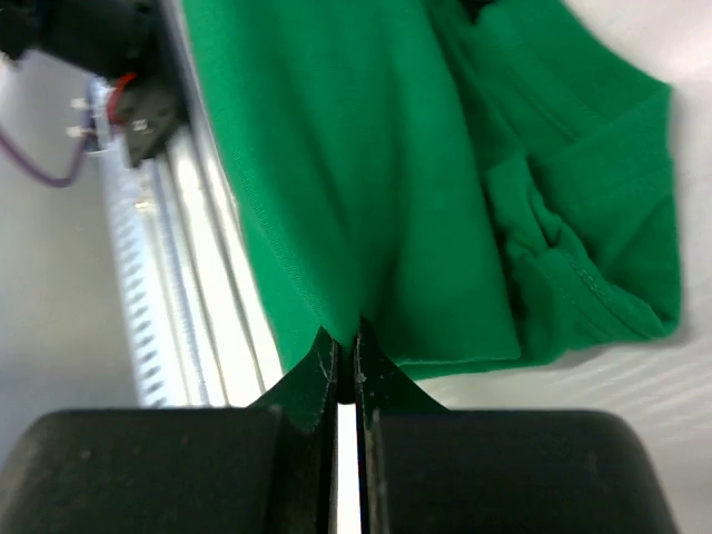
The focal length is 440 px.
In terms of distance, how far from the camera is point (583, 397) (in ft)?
0.444

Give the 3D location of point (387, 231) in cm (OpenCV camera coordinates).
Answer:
(1.1, -1.2, 14.4)

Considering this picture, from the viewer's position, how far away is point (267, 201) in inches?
4.82

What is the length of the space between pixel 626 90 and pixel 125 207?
0.325m

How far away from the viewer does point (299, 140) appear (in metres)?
0.132

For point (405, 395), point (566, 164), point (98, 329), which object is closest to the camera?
point (405, 395)

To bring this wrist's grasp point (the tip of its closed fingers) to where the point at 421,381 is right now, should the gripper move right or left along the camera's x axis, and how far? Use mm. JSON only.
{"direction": "right", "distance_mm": 28}

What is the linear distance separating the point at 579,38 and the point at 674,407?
12.1cm

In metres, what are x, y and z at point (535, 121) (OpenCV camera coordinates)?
(0.064, -0.051, 0.151)

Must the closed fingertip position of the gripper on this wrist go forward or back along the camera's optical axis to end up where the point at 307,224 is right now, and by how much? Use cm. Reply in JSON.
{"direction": "back", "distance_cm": 2.3}

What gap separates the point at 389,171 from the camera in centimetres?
14.6

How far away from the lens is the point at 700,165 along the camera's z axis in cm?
12.3

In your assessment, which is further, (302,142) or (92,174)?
(92,174)

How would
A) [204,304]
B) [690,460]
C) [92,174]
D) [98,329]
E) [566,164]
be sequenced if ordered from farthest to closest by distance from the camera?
[92,174] → [98,329] → [204,304] → [566,164] → [690,460]

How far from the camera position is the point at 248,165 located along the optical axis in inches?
4.84

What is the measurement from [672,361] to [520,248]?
54mm

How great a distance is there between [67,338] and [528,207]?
39.2cm

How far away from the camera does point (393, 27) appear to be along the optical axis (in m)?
0.154

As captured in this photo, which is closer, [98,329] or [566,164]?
[566,164]

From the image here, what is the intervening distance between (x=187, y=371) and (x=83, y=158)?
25.5cm

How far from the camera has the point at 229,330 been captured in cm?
24.2

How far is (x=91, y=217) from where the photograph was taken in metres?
0.367

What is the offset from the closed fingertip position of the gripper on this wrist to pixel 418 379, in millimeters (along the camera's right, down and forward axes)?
(26, 21, 14)

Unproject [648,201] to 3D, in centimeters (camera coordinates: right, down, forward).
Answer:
(8.8, -2.0, 12.8)

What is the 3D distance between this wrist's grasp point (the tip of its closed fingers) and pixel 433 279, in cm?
3.3

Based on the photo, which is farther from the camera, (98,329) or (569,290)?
(98,329)

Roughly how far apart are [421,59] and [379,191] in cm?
5.1
